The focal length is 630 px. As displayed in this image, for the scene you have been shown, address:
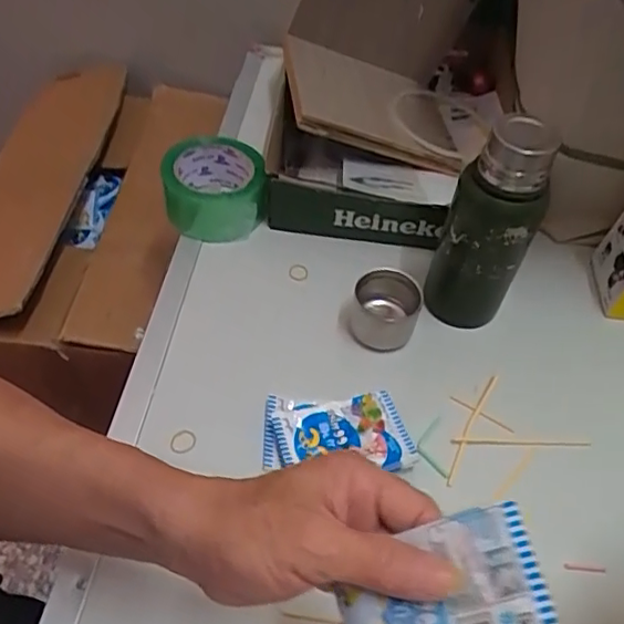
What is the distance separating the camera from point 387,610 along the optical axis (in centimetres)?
28.0

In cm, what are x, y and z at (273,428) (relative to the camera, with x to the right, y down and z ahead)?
(-3.1, 9.6, 51.3)

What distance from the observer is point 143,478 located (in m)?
0.32

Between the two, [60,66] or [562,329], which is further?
[60,66]

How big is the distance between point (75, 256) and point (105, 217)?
0.370ft

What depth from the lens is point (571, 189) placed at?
0.64m

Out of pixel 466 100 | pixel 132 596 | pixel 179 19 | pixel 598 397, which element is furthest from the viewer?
pixel 179 19

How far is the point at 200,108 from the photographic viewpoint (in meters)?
0.95

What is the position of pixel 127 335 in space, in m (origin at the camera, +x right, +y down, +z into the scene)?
(-0.215, 0.028, 0.733)

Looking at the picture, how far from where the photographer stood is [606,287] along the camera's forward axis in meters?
0.65

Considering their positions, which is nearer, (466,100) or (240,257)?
(240,257)

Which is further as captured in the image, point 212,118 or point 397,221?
point 212,118

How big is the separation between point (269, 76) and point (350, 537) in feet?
2.44

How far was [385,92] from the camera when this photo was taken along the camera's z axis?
28.14 inches

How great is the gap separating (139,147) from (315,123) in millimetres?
446

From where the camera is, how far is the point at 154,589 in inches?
17.74

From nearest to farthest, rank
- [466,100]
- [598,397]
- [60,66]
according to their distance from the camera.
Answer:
1. [598,397]
2. [466,100]
3. [60,66]

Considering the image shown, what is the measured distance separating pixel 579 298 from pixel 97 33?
0.88 meters

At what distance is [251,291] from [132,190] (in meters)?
0.39

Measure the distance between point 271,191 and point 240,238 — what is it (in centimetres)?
5.6

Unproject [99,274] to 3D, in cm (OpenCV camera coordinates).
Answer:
(-26.3, -4.6, 77.5)

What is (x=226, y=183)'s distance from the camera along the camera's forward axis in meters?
0.70

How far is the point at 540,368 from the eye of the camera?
611mm
